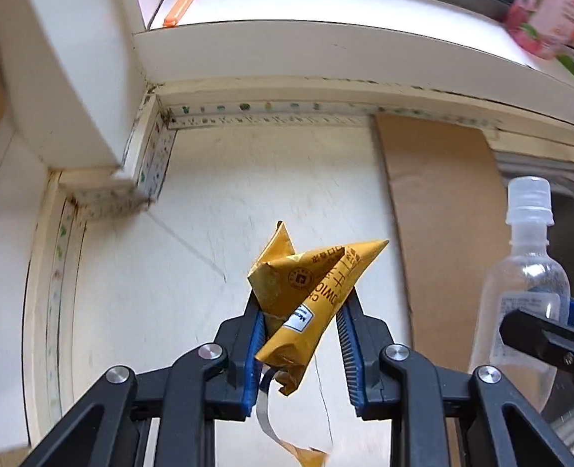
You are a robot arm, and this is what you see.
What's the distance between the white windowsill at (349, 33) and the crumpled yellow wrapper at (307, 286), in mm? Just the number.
250

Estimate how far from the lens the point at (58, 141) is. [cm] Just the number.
20.3

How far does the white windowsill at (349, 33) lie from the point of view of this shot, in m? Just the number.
0.240

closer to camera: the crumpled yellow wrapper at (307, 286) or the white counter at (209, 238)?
crumpled yellow wrapper

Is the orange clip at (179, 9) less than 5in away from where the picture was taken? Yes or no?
No.

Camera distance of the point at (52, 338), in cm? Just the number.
21.4

